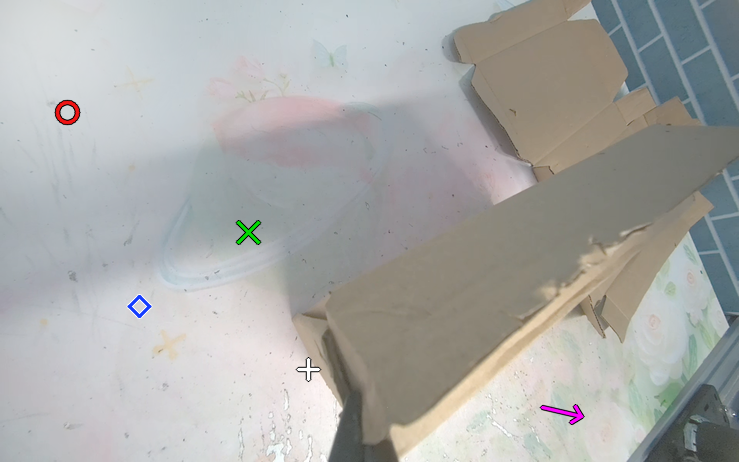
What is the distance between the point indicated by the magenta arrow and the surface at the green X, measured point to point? 466 mm.
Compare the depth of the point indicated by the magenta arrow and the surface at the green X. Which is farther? The point indicated by the magenta arrow.
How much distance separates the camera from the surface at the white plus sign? 244 mm.
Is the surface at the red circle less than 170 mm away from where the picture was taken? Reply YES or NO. NO.
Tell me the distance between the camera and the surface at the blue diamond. 212 mm.
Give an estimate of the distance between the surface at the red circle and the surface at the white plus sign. 290 mm.
